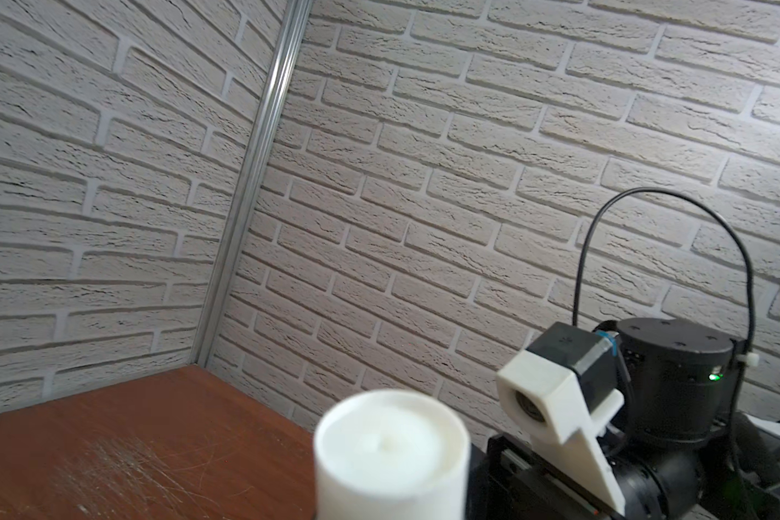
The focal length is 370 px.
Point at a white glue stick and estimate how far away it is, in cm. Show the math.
Position in the image: (390, 490)
Opposite edges: (316, 502), (465, 505)
Size in the image = √((465 - 316)² + (505 - 502)²) = 149 px
True size ≈ 2.4 cm
Distance from the camera = focal length × true size / size in the image = 370 × 2.4 / 149 = 6.0 cm
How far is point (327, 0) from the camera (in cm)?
71.5
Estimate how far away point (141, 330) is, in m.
0.688
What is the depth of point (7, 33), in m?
0.398
